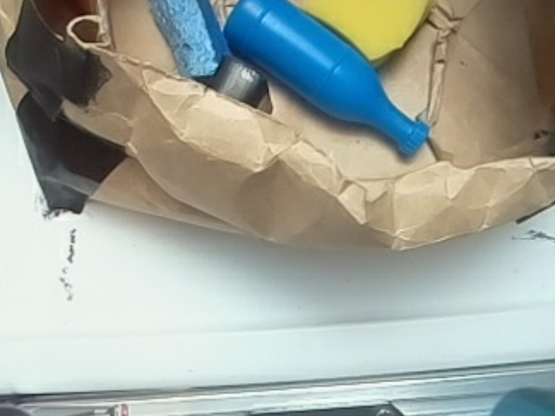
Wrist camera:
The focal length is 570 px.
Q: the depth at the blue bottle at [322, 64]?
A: Looks like 24.4 centimeters.
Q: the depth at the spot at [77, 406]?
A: Looks like 26.2 centimeters.
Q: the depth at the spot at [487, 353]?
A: Looks like 26.9 centimeters.
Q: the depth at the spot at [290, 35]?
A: Looks like 24.5 centimeters.
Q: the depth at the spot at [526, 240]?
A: Looks like 27.7 centimeters.
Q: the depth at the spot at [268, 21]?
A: Looks like 24.5 centimeters.
